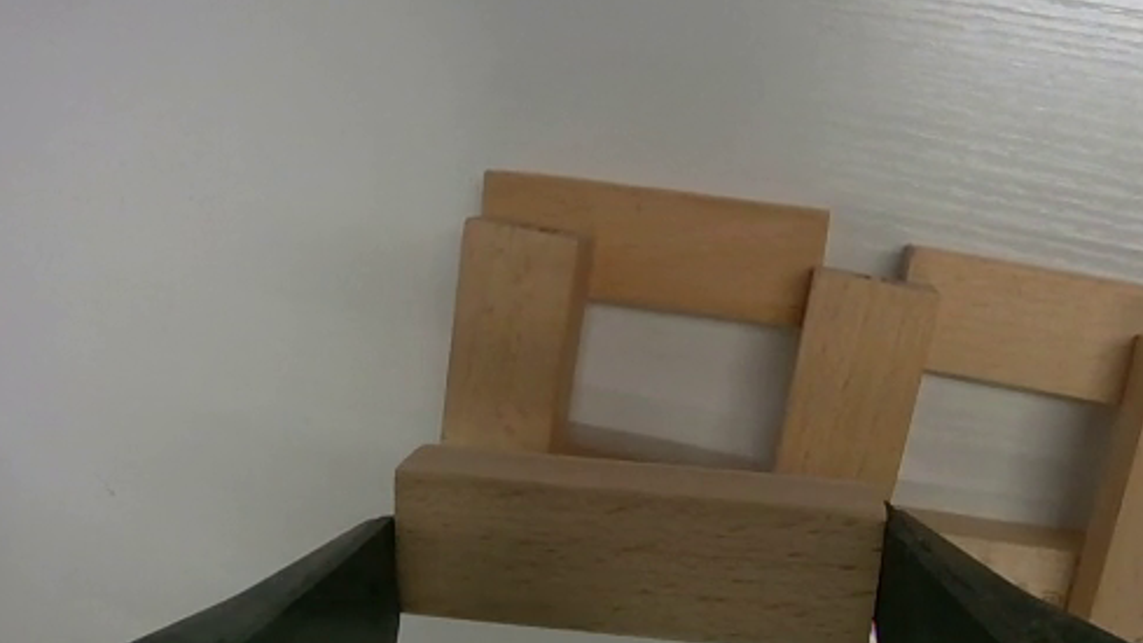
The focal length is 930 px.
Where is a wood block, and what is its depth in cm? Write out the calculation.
Pixel: (730, 557)
Edges: (399, 525), (878, 572)
Size in the image = √((878 - 399)² + (572 - 525)²) = 481 px
True size ≈ 7.3 cm
Distance from the camera = focal length · true size / size in the image = 930 · 7.3 / 481 = 14.1 cm
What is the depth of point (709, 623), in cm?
14.2
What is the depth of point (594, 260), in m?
0.200
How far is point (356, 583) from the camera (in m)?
0.123
